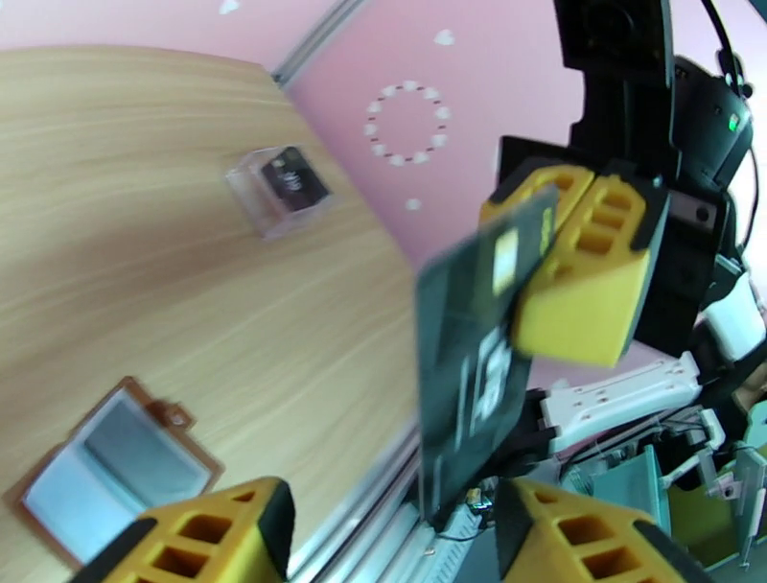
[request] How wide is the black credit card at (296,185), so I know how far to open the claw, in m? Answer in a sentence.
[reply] Edge to edge, the black credit card at (296,185) spans 0.055 meters.
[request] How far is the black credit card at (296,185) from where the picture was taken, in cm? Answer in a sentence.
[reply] Relative to the camera, the black credit card at (296,185) sits at a depth of 48.0 centimeters.
